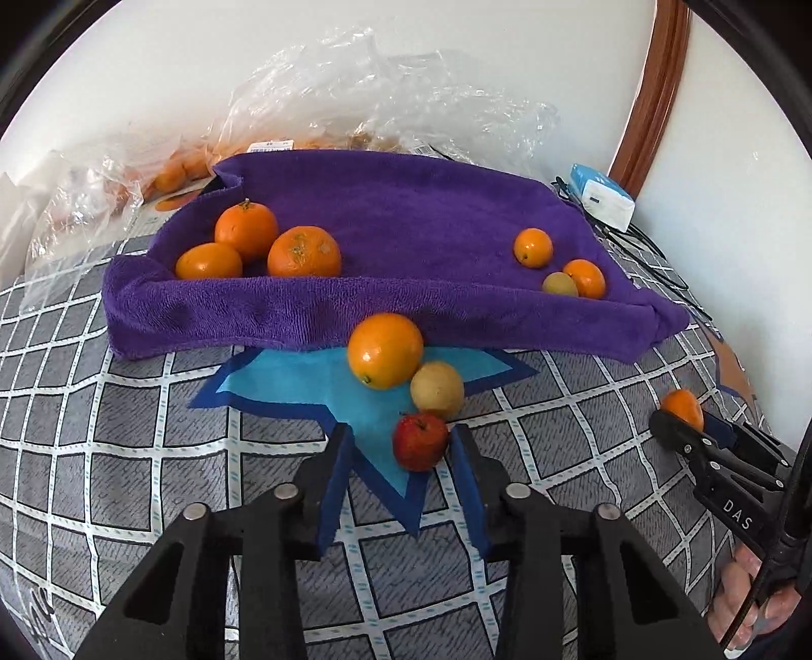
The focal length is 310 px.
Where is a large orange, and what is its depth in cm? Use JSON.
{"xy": [384, 349], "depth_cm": 12.7}
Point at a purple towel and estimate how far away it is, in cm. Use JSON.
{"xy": [424, 232], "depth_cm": 22.7}
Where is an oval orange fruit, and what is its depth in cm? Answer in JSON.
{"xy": [209, 260], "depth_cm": 13.9}
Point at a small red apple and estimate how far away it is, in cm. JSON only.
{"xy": [421, 436], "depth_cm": 11.3}
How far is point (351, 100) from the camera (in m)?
0.287
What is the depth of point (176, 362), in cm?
13.0
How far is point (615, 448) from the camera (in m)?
0.139
